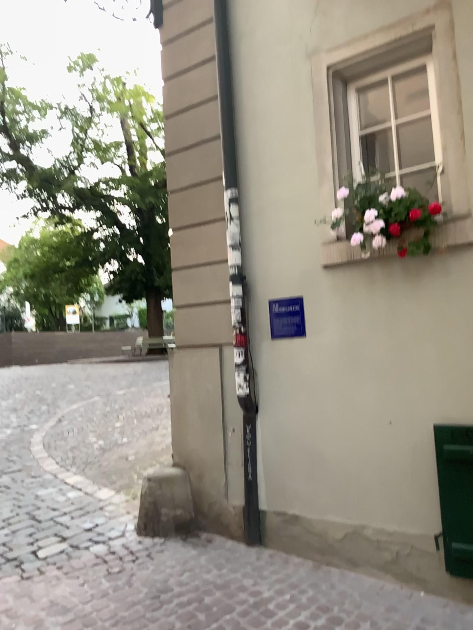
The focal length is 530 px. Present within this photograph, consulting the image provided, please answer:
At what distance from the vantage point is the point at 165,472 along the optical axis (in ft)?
13.6

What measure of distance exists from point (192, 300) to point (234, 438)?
110 centimetres

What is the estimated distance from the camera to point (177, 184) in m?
4.24

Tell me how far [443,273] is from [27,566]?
3.20 m

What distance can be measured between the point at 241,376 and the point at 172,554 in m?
1.28

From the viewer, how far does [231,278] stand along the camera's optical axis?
12.5 feet

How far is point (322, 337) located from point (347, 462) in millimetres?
816

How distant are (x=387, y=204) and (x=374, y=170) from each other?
1.97 feet

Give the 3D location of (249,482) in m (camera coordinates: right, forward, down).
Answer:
(0.08, 3.74, 1.20)

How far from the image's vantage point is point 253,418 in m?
3.70

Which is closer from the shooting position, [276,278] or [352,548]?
[352,548]

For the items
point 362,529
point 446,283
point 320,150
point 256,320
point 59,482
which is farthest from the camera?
point 59,482

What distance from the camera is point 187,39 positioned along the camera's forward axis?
4.15 metres

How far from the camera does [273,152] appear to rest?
374 cm

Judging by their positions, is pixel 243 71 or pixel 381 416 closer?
pixel 381 416

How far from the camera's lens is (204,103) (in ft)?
13.3

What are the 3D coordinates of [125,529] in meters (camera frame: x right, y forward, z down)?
(-0.84, 3.94, 1.62)

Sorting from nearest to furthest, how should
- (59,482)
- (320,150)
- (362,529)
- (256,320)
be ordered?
(362,529)
(320,150)
(256,320)
(59,482)

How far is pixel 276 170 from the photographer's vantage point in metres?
3.72

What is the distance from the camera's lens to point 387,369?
10.6ft

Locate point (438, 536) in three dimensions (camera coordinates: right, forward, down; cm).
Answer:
(114, 298, 127)

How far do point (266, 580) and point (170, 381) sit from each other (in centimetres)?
164

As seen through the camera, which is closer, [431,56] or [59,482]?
[431,56]
